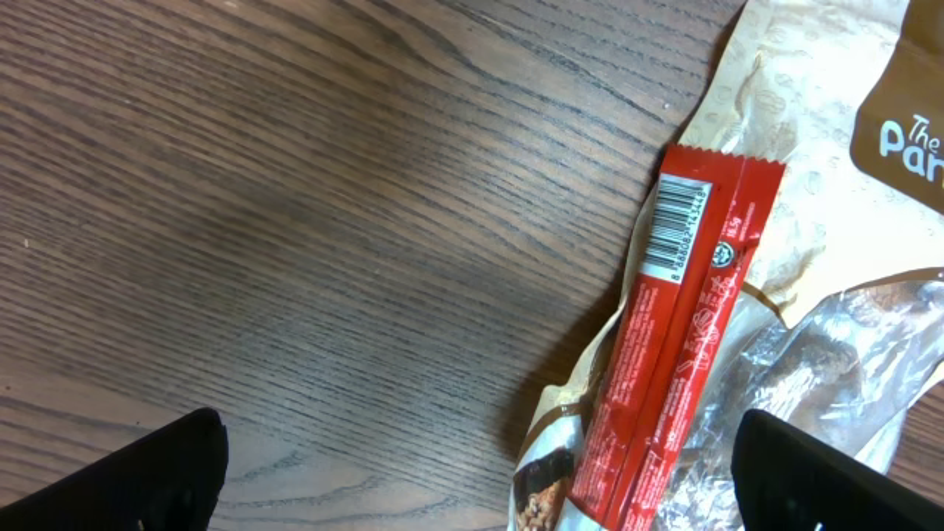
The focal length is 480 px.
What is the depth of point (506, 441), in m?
0.183
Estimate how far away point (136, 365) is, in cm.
16.7
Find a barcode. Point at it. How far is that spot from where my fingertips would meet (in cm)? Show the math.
Where the fingertips would meet: at (468, 436), depth ≈ 9.5 cm
Barcode: at (683, 192), depth ≈ 14.9 cm
Ahead = object depth − fingertip depth = 14.9 − 9.5 = 5.4 cm
Right of the fingertips ≈ 6.6 cm
Down from the fingertips ≈ -5.7 cm
Distance = √(ahead² + right² + down²) = √(5.4² + 6.6² + (-5.7)²) = 10.3 cm
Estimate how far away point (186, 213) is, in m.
0.154
